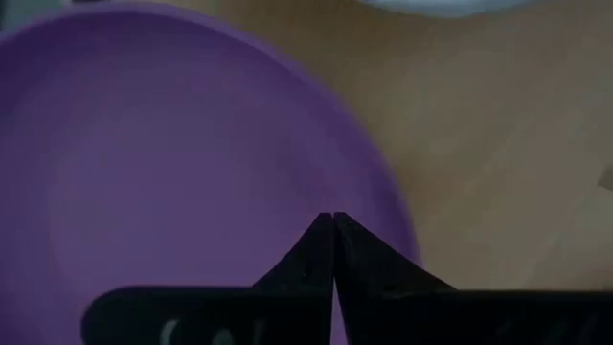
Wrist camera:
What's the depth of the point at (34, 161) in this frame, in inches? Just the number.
5.3
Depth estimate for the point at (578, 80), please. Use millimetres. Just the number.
103
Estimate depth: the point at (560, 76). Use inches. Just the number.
4.1
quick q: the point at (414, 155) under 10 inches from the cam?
yes
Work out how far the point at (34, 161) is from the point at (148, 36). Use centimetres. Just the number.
7.8
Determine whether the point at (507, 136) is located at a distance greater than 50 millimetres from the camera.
yes
